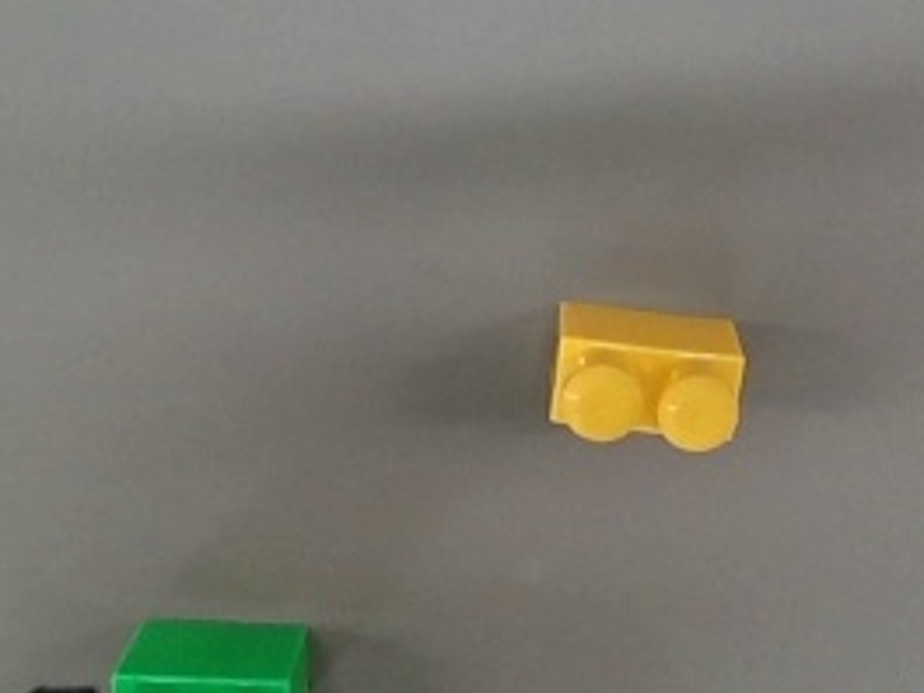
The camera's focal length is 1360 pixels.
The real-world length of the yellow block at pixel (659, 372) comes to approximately 6.2cm.
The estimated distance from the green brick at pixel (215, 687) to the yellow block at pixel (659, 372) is 19.4cm.
